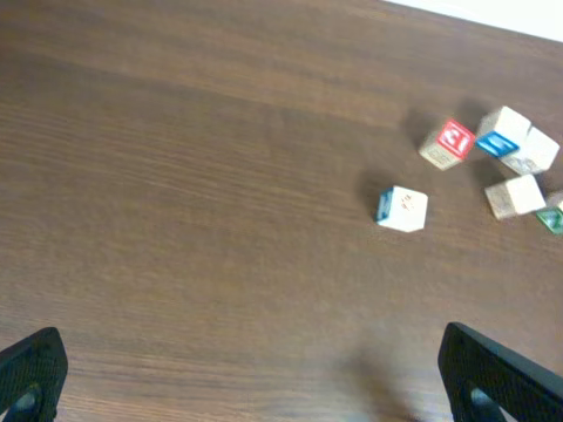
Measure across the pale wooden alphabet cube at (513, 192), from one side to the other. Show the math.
Real span ~ 3.2 cm
Opposite edges: (509, 180), (520, 213)
Span in the image = sqrt((520 - 509)**2 + (213 - 180)**2) = 35 px
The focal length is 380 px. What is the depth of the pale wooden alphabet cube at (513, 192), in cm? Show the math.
Depth = focal length * real span / span in the image = 380 * 3.2 / 35 = 34.7 cm
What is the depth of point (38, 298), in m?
0.310
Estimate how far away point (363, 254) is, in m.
0.350
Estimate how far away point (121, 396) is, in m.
0.303
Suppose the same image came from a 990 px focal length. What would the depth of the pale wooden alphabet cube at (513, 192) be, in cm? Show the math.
Depth = focal length * real span / span in the image = 990 * 3.2 / 35 = 90.5 cm
